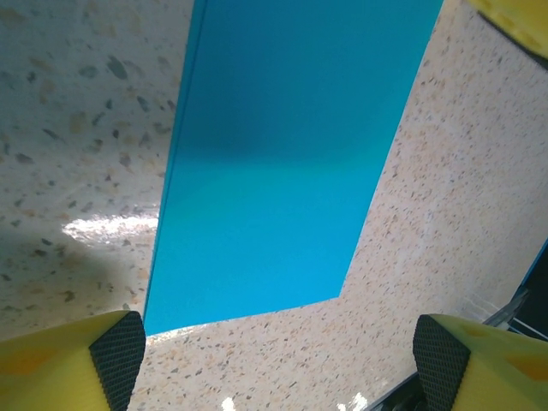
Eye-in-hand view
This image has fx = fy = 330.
Going by depth from the camera, is the point at (411,183) the nearer one relative to the point at (212,175)?

No

Estimate the distance between the camera and the point at (80,20).

About 6.6 cm

Determine the distance from the point at (80,20) to the point at (88,334).

About 6.7 cm

How much farther off is the point at (329,70) than the point at (88,334)?

About 3.5 cm

How far into the scene is the point at (110,372), counting from the camera?

About 7.7 cm

Tell me how far into the scene the point at (296,130) sits, measured from the camera.

About 11.2 cm

